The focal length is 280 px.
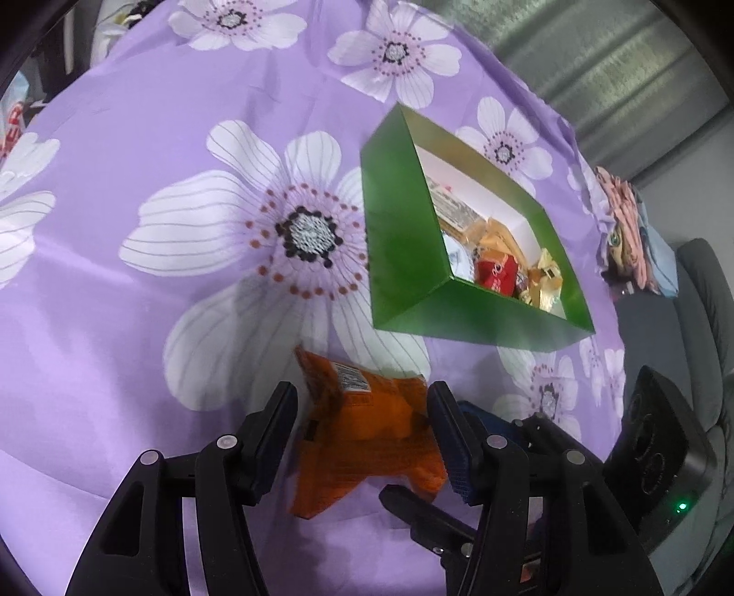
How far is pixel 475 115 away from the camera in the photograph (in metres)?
0.411

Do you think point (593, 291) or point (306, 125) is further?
point (593, 291)

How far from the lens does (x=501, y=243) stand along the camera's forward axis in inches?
10.09

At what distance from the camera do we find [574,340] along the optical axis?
0.852 feet

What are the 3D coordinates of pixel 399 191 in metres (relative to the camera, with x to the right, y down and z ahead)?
(0.024, -0.082, 0.176)

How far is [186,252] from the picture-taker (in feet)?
0.434

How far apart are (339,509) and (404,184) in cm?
19.7

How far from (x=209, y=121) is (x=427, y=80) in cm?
40.4

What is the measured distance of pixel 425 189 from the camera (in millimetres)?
151

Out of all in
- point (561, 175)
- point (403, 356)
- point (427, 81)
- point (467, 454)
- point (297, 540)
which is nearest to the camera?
point (467, 454)

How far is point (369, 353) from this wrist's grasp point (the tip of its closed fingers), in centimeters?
4.3

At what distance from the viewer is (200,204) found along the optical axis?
14.3cm

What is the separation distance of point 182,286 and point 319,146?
18.2 cm

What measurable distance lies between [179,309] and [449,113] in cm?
53.2

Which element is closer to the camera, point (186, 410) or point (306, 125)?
point (186, 410)

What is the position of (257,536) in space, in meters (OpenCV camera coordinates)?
(-0.049, 0.102, 0.092)

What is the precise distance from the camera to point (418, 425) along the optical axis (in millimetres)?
129

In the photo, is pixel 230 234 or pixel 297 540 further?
pixel 230 234

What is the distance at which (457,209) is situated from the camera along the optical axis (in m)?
0.234

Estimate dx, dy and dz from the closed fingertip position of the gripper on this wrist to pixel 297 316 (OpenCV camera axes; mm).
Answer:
(-38, -33, 26)

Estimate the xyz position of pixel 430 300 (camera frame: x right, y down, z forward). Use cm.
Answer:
(3.5, -0.7, 14.6)

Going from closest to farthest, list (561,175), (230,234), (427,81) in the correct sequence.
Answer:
(230,234)
(427,81)
(561,175)

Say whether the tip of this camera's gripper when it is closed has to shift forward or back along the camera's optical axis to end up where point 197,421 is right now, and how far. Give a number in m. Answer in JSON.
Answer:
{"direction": "back", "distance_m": 0.025}

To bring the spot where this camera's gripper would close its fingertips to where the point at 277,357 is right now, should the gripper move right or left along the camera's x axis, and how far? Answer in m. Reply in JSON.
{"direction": "left", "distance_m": 0.045}

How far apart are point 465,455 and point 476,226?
210mm

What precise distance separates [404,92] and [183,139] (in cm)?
41.1

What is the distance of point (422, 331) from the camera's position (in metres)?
0.188
